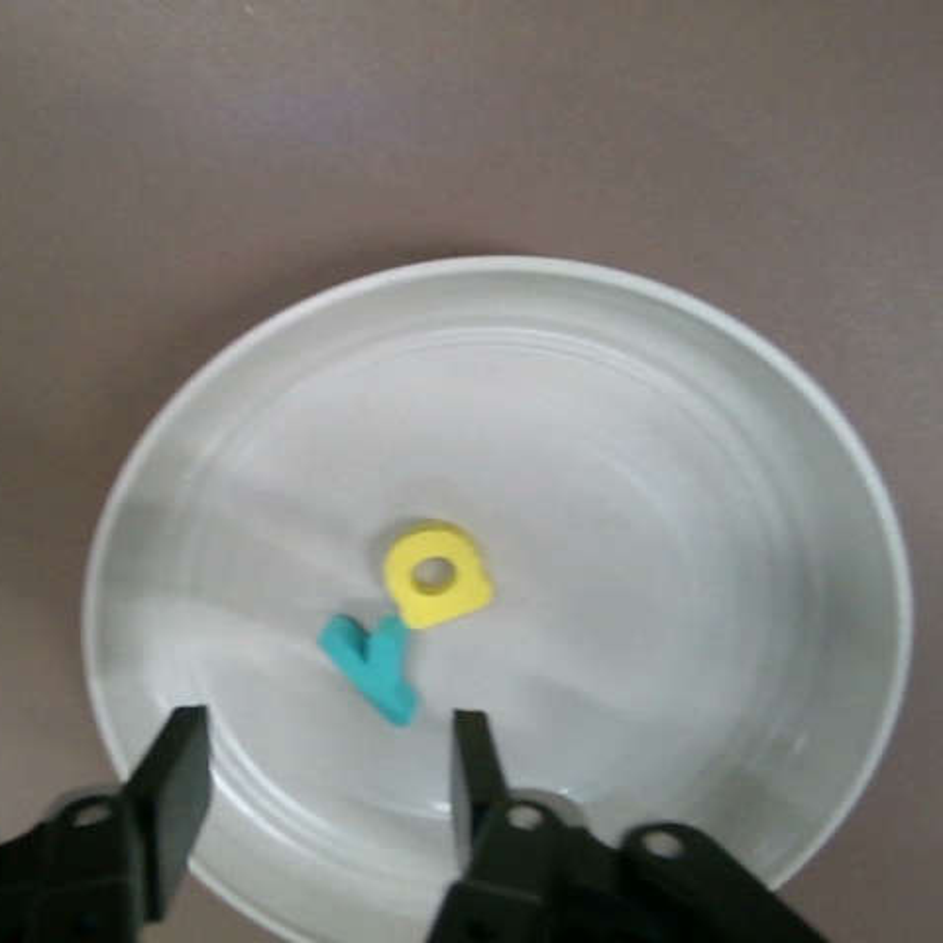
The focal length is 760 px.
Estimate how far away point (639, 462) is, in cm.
18.8
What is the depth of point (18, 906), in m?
0.103
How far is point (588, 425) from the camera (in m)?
0.186
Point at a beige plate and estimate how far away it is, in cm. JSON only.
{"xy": [694, 492], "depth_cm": 18.9}
